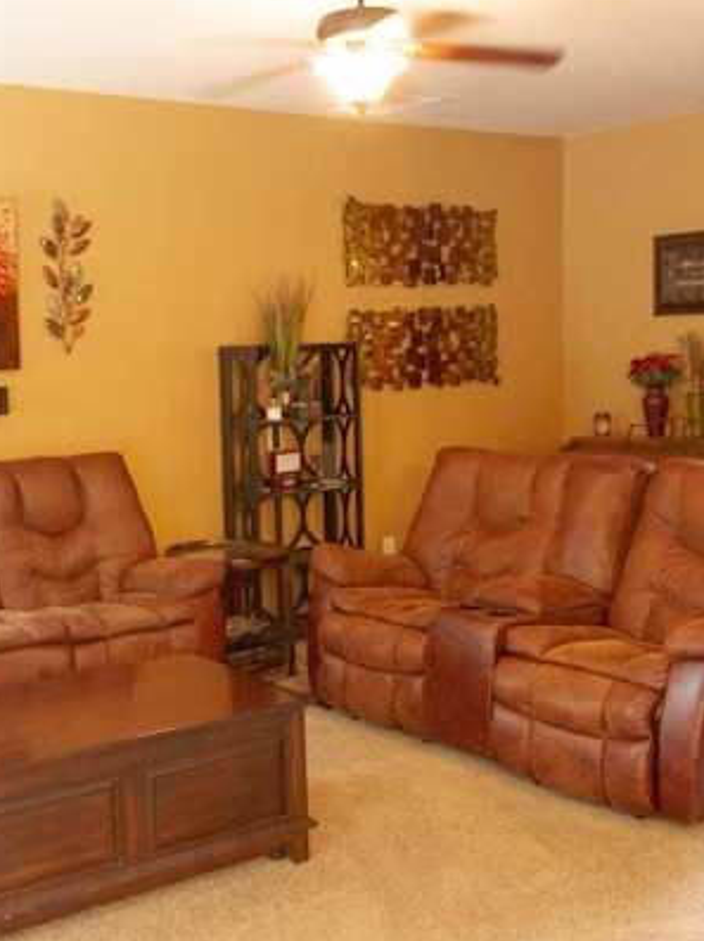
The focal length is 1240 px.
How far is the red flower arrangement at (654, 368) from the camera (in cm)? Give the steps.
Endpoints: (627, 370), (681, 370)
True size ≈ 27.7 cm
Size in pixels = 681 - 627 = 54 px
Depth = focal length · true size / size in pixels = 1240 · 27.7 / 54 = 636.1 cm
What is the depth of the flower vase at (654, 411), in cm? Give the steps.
Endpoints: (655, 384), (655, 438)
True size ≈ 28.1 cm
Size in pixels = 438 - 384 = 54 px
Depth = focal length · true size / size in pixels = 1240 · 28.1 / 54 = 645.3 cm
